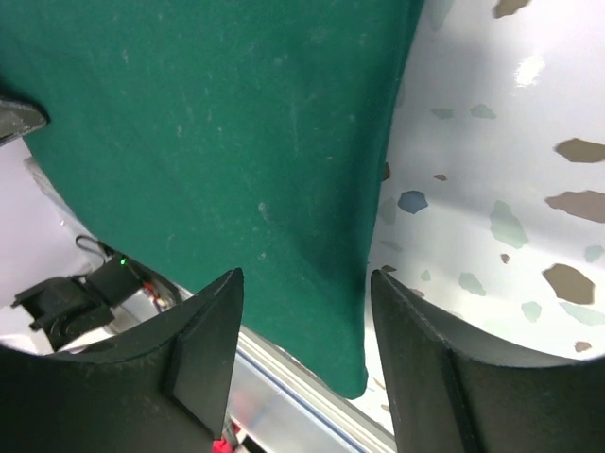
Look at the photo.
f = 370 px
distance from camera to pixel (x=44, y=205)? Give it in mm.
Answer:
713
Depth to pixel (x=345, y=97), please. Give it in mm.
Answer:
110
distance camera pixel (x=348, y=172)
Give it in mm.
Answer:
123
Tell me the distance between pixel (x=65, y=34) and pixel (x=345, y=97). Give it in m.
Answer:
0.151
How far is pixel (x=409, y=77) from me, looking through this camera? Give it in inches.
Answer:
5.4
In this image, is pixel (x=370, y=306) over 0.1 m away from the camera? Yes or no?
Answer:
yes
